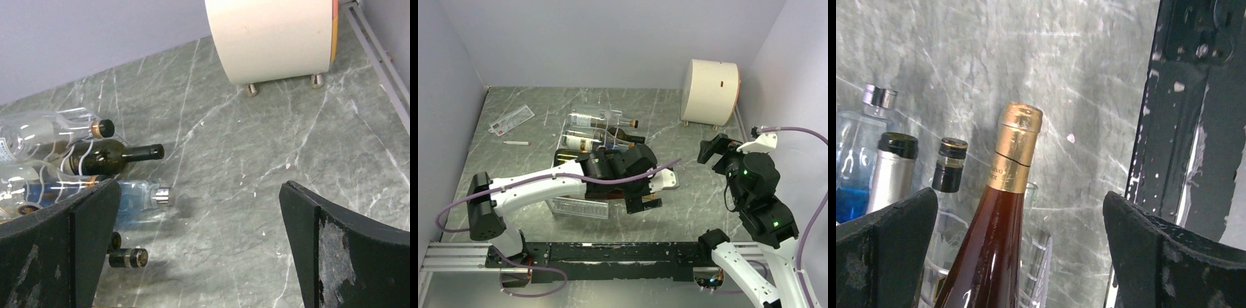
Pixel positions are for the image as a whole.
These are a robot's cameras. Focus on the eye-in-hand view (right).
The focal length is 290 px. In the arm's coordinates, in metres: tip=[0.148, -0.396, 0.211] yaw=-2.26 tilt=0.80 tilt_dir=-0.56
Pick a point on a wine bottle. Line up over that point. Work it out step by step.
Wine bottle: at (1015, 148)
Spot straight below the gripper: (1047, 159)
Offset right in the image ~ -0.012 m
Offset up in the image ~ 0.021 m
Image right, in the arm's axes = (cos(yaw), sin(yaw)) = (cos(-2.26), sin(-2.26)) = (-0.636, -0.772)
Image up, in the arm's axes = (-sin(yaw), cos(yaw)) = (0.772, -0.636)
Move = offset right * image right + offset up * image up = -0.012 * (-0.636, -0.772) + 0.021 * (0.772, -0.636) = (0.024, -0.004) m
Target = tip + move = (0.148, -0.396) + (0.024, -0.004) = (0.172, -0.400) m
Distance to move = sqrt(0.024**2 + (-0.004)**2) = 0.024 m
Lined up to begin with (within 0.02 m)? 0.024 >= 0.02, so no
